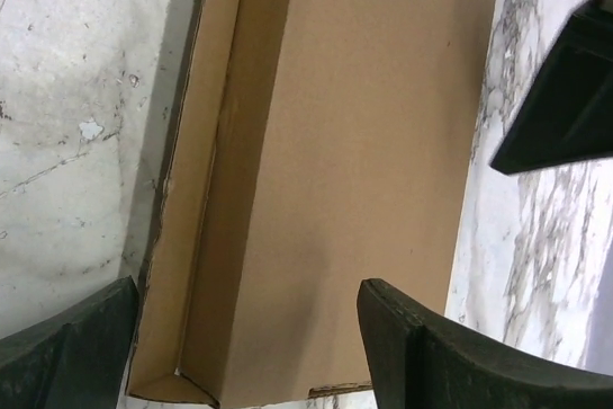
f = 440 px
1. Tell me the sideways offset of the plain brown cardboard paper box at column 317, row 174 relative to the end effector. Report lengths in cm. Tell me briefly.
2.6 cm to the right, approximately.
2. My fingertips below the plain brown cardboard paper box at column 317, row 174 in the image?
Yes.
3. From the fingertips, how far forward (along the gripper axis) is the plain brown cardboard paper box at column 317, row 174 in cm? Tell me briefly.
About 3.6 cm along the axis.
